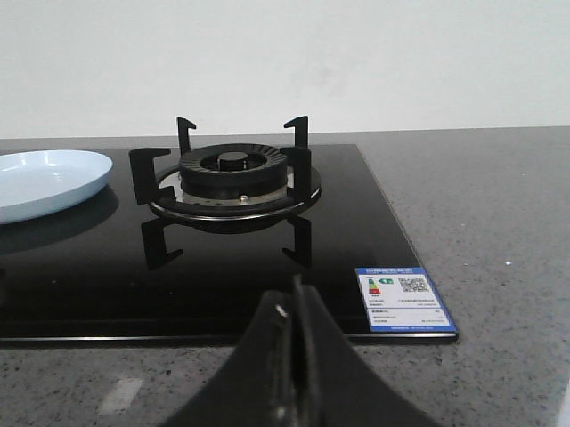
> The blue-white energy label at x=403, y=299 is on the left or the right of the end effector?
For the blue-white energy label at x=403, y=299, it's right.
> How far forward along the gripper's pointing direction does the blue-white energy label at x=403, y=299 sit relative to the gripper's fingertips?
13.0 centimeters ahead.
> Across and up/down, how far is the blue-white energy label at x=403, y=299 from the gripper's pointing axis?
It's 6.9 centimeters to the right and 7.6 centimeters down in the gripper's frame.
